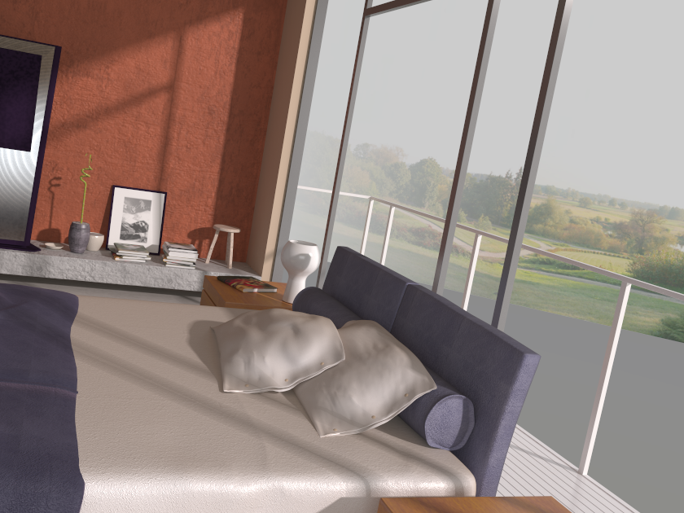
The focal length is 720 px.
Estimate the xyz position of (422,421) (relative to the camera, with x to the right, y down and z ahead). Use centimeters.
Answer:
(26, 53, 233)

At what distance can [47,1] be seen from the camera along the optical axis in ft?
18.5

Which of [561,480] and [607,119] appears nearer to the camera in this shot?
[561,480]

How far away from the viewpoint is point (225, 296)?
3.90 metres

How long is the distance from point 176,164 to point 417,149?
17.1m

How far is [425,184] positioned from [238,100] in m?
16.8

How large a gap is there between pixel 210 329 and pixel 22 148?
10.0 feet

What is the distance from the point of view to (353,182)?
76.9ft

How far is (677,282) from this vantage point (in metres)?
20.7

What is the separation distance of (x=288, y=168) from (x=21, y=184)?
209cm

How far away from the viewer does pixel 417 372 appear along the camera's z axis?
8.04 ft

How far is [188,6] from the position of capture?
19.7 ft

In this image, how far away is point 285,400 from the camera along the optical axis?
8.27ft

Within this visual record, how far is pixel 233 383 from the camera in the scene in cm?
255

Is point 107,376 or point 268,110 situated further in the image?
point 268,110

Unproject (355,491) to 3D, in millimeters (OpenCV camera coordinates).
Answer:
(37, 656, 2034)

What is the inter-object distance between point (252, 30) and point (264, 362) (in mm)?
4357

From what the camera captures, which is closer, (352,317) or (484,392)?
(484,392)

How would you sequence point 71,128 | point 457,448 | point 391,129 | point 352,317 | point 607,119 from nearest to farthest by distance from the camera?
point 457,448
point 352,317
point 71,128
point 607,119
point 391,129

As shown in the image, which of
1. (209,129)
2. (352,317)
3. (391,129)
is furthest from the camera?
(391,129)

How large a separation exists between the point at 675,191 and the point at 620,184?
1.45m

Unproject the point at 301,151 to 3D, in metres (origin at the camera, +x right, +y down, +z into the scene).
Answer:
(-0.34, -0.87, 6.00)

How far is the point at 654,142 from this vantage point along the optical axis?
2059 centimetres
